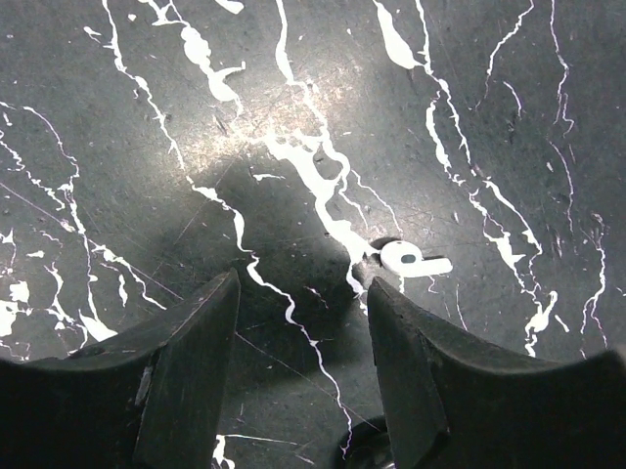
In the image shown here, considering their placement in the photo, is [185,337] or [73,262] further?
[73,262]

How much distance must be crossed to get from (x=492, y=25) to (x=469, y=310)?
119mm

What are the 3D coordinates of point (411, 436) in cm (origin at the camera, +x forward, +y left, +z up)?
(8.7, -2.4, -4.6)

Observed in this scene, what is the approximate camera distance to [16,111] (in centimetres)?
13.0

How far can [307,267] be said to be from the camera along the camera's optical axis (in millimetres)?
155

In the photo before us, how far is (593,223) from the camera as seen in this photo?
6.83 inches

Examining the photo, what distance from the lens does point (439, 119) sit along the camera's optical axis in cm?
15.5

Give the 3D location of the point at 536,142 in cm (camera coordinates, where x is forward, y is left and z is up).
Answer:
(16.3, -9.9, 4.1)

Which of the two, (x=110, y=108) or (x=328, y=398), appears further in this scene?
(x=328, y=398)

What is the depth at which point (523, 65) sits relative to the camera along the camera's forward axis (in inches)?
6.18

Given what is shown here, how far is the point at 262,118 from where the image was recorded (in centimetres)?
14.4

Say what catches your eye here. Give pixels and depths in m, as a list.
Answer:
- black marbled table [147, 117]: 0.137 m
- tiny white stemmed earbud [405, 259]: 0.161 m

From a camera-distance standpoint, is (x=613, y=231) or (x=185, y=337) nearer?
(x=185, y=337)

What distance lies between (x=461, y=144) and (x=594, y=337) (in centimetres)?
11.8

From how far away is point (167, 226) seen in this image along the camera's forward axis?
0.144 m

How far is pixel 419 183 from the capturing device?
0.157m

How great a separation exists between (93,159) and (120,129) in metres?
0.015
